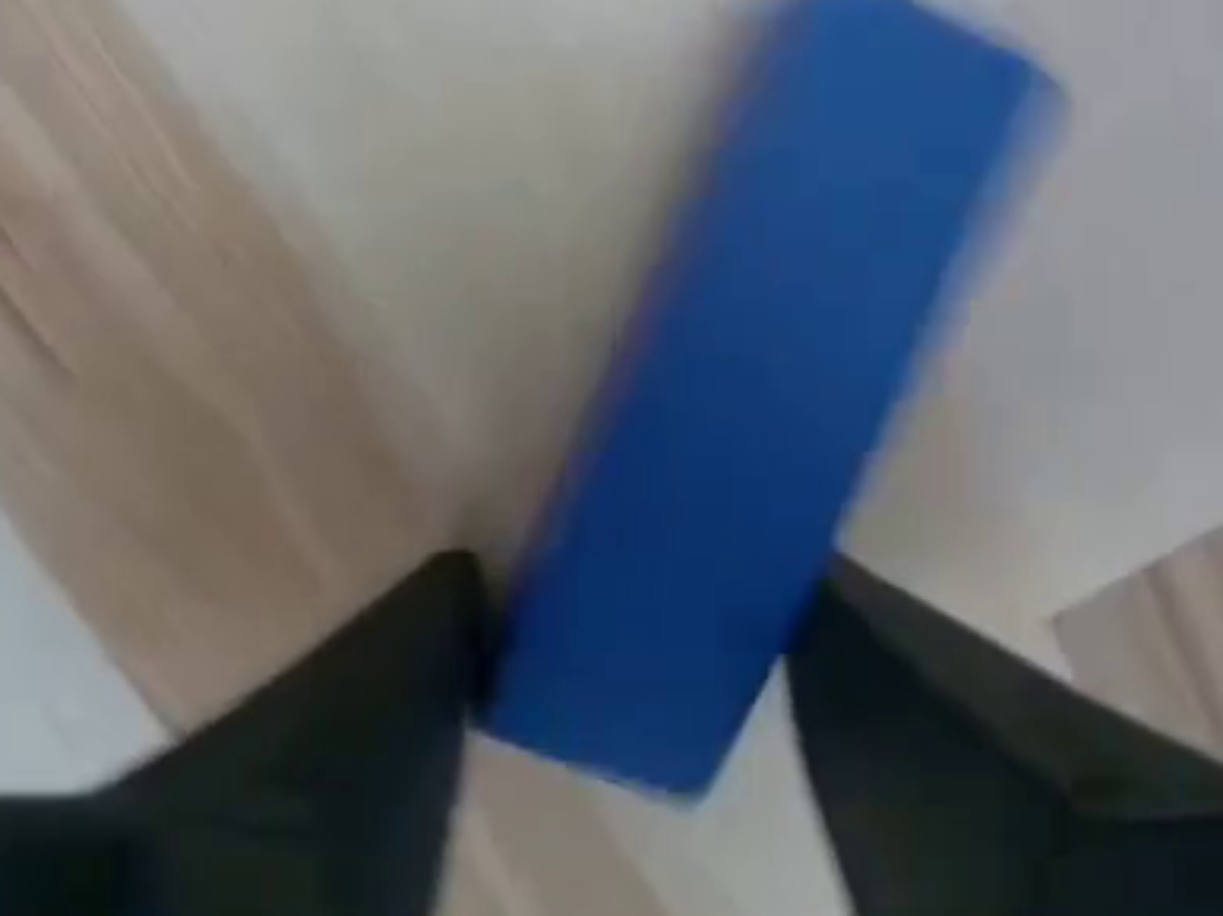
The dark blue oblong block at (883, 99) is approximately 2.4 centimetres in width.
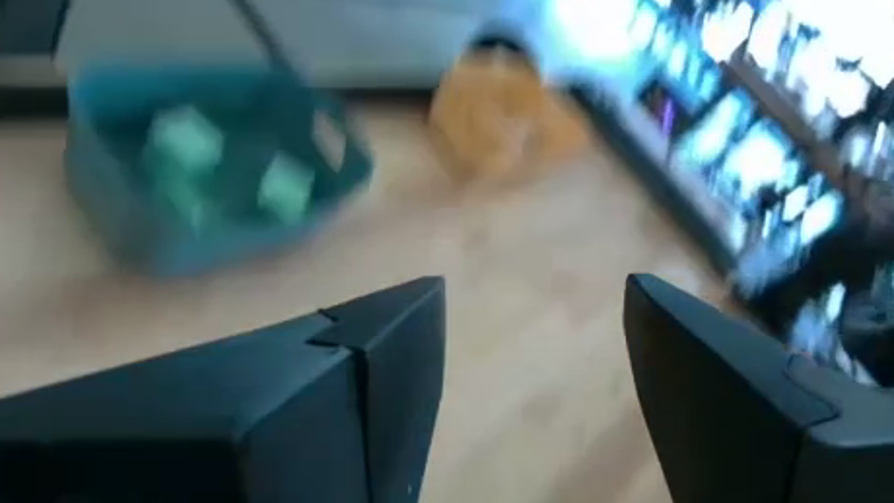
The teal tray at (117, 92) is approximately 16.2 centimetres in width.
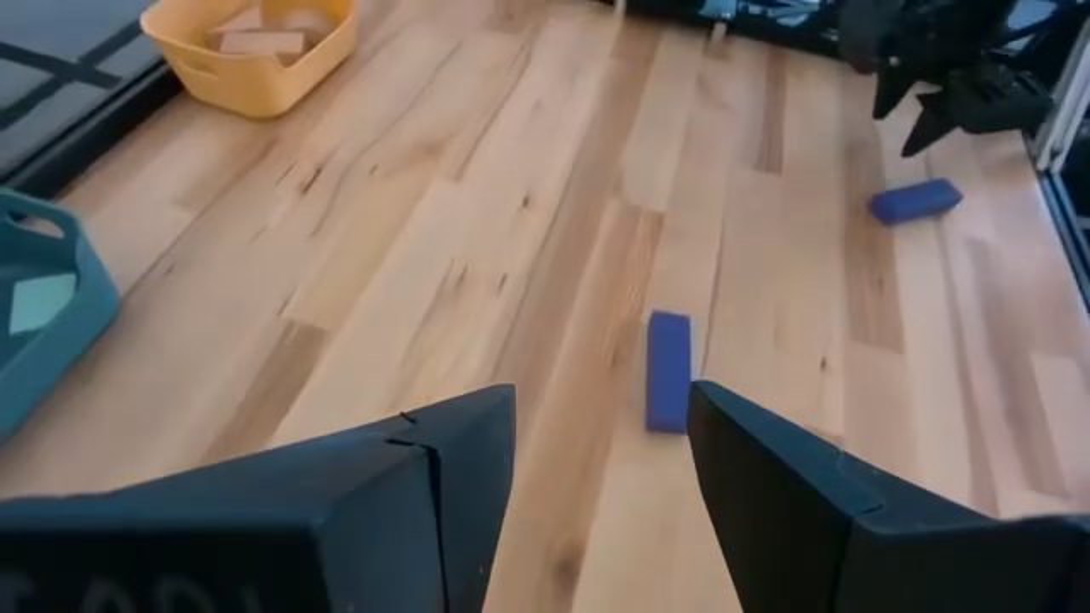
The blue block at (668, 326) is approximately 2.6 centimetres in width.
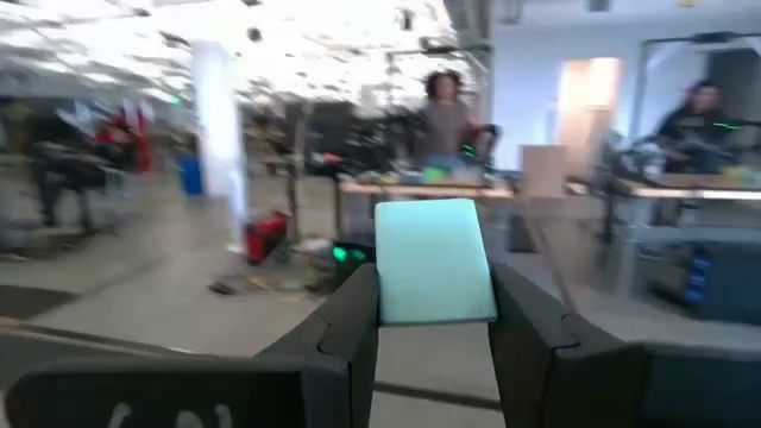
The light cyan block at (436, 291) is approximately 2.8 centimetres in width.
